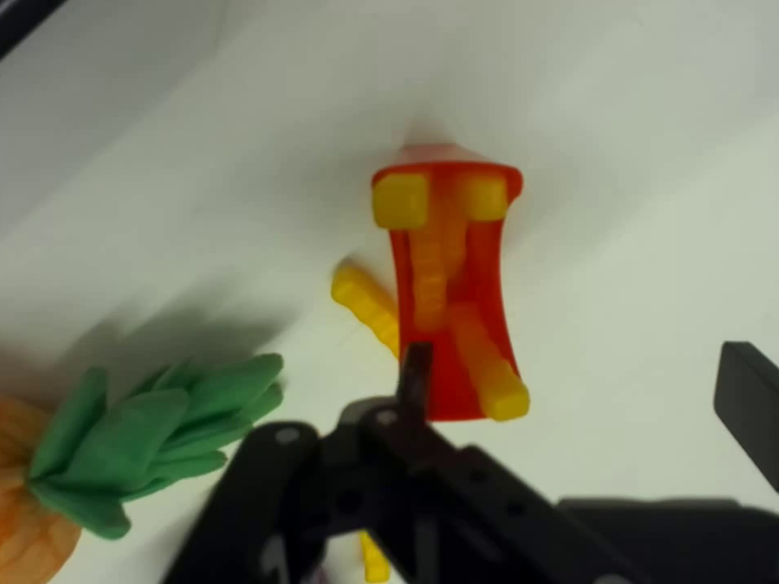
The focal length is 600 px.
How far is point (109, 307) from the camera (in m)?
0.219
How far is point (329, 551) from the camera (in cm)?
27.3
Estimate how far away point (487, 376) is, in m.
0.168
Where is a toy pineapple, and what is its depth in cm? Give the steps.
Location: (39, 475)
Opposite edges: (101, 369), (114, 537)
Size in pixels = sqrt((114 - 101)**2 + (537 - 369)**2) = 169 px
Real size ~ 5.5 cm
Distance = focal length * real size / size in pixels = 600 * 5.5 / 169 = 19.5 cm
